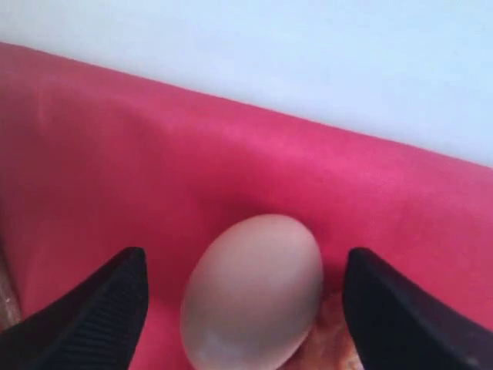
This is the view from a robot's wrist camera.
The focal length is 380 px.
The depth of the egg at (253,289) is 10.5 cm.
